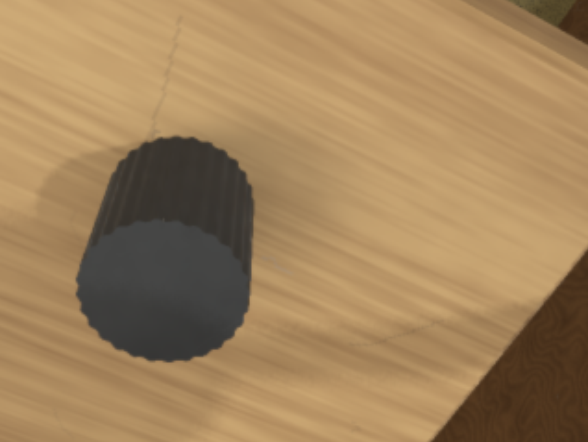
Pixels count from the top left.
Judging by eye, the cap @ 171,252 is 12.8cm from the camera.
The depth of point 285,184 is 15.5cm.
Looking at point 542,376 and point 315,132, the camera sits closer to point 315,132.
The distance from the camera to point 368,343 comes out to 17.3cm.
From the viewpoint of this photo, point 367,126 is 15.0cm away.
